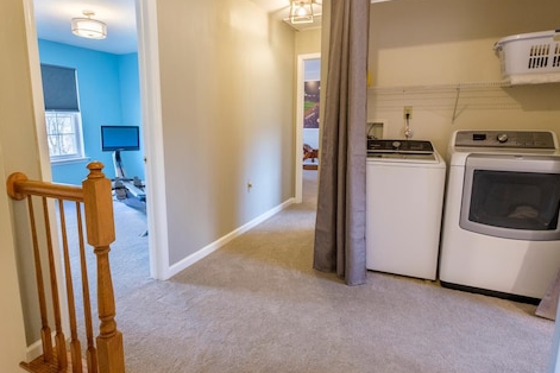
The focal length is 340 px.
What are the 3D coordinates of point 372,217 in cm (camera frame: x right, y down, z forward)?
(68, 23, 260)

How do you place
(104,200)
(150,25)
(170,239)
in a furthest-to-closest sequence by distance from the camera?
(170,239) > (150,25) > (104,200)

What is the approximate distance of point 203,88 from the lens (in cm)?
278

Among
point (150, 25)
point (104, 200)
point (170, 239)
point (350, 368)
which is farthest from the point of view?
point (170, 239)

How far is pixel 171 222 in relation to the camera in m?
2.56

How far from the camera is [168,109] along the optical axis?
241 cm

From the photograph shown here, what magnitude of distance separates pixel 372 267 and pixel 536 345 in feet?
3.41

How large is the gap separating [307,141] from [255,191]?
4.99m

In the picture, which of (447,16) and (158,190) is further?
(447,16)

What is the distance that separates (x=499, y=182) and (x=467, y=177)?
19 cm

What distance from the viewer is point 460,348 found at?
6.16ft

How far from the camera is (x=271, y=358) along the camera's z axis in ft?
5.65

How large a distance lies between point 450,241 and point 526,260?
0.42m

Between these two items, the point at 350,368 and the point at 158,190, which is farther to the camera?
the point at 158,190

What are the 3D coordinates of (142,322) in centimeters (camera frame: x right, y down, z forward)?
(-84, 82, 198)

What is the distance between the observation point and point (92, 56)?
522 cm

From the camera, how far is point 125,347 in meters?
1.75

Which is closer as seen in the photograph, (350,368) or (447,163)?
(350,368)

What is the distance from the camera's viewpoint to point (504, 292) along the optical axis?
2.38 metres

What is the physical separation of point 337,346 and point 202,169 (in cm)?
174

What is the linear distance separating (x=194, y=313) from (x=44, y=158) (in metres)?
1.24

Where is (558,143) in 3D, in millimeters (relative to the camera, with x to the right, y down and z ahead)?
(1969, -313, 2591)

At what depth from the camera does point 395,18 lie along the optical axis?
9.88ft
